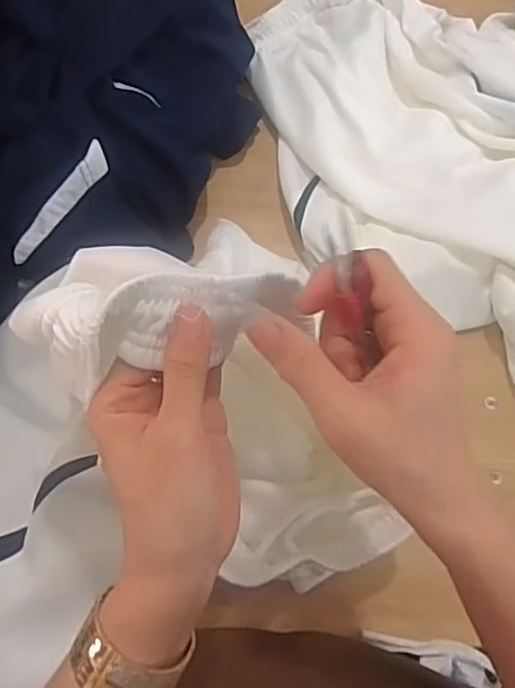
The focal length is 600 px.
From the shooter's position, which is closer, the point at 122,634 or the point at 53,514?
the point at 122,634

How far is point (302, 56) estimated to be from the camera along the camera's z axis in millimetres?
601

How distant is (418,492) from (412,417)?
0.03m

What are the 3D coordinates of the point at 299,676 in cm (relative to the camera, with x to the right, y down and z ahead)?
(2.5, 19.9, 41.5)

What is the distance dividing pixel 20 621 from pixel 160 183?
0.35m

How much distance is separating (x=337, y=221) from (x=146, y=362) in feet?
1.12

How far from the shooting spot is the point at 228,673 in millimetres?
414

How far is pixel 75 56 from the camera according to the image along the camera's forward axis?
1.597 feet

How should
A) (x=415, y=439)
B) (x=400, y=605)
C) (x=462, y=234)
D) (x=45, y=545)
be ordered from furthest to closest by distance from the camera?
(x=462, y=234), (x=400, y=605), (x=45, y=545), (x=415, y=439)

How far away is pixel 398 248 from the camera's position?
1.798 ft

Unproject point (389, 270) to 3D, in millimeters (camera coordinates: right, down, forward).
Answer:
(57, -33, 261)

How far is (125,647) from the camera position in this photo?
0.28 m

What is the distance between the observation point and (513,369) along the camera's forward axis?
1.756 ft

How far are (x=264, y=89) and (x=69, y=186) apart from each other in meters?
0.24

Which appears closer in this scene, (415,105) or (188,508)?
(188,508)

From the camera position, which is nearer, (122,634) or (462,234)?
(122,634)

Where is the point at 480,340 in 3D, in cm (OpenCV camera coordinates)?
(20.0, -0.7, 55.3)

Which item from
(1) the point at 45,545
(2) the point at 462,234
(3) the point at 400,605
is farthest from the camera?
(2) the point at 462,234

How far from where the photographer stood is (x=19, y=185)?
484mm

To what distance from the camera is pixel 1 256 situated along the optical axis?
48.6 centimetres

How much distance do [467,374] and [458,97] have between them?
0.897 feet

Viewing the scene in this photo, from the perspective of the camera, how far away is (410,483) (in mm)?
259

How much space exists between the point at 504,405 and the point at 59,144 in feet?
1.46
